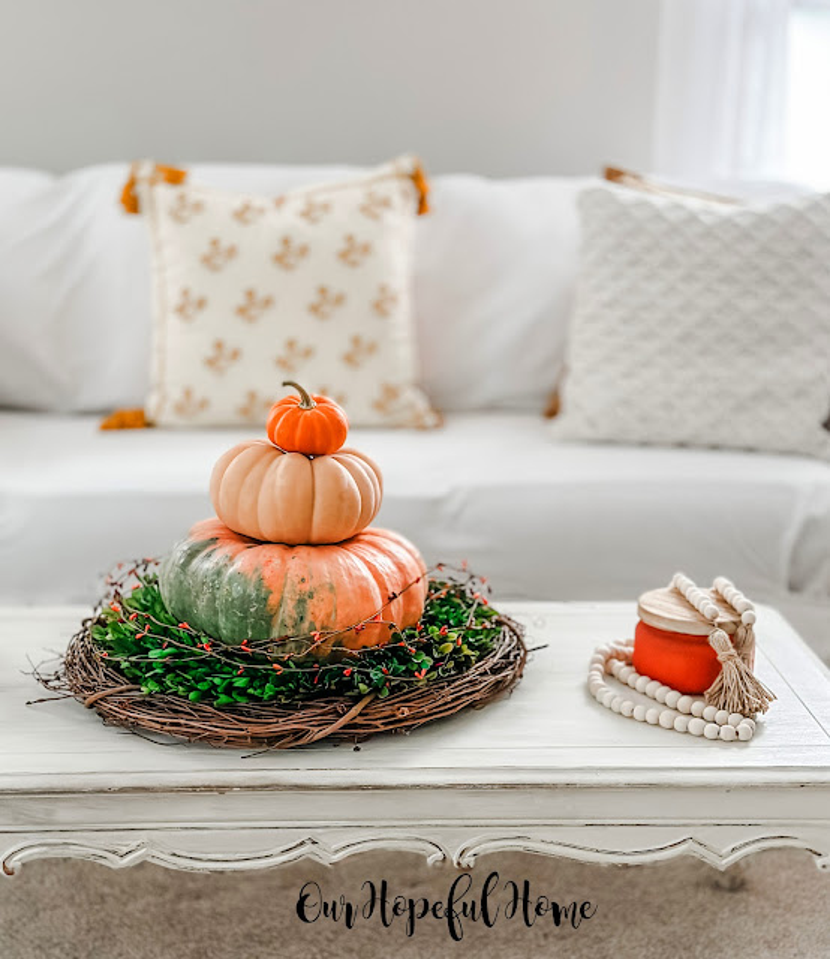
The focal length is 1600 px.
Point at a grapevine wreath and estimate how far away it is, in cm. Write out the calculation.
Position in the image: (291, 609)
Endpoints: (39, 676), (484, 591)
Span in the image = sqrt((484 - 39)**2 + (676 - 591)**2) = 453 px
Actual span ~ 46.5 cm
Distance from the camera = focal length * actual span / span in the image = 1600 * 46.5 / 453 = 164.2 cm
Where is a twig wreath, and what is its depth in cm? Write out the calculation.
Position in the image: (274, 681)
Endpoints: (36, 676), (522, 663)
Span in the image = sqrt((522 - 36)**2 + (676 - 663)**2) = 486 px
Actual span ~ 49.2 cm
Distance from the camera = focal length * actual span / span in the image = 1600 * 49.2 / 486 = 162.0 cm
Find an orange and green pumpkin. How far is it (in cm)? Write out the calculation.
Position in the image: (294, 588)
Endpoints: (159, 582), (426, 591)
Span in the image = sqrt((426 - 159)**2 + (591 - 582)**2) = 267 px
Actual span ~ 27.2 cm
Distance from the camera = focal length * actual span / span in the image = 1600 * 27.2 / 267 = 163.0 cm
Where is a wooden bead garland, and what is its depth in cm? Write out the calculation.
Position in the image: (664, 696)
Endpoints: (589, 666), (748, 740)
Span in the image = sqrt((748 - 589)**2 + (740 - 666)**2) = 175 px
Actual span ~ 18.1 cm
Distance from the camera = focal length * actual span / span in the image = 1600 * 18.1 / 175 = 165.5 cm
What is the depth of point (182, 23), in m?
3.26
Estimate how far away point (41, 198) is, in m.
2.93
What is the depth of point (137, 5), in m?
3.25
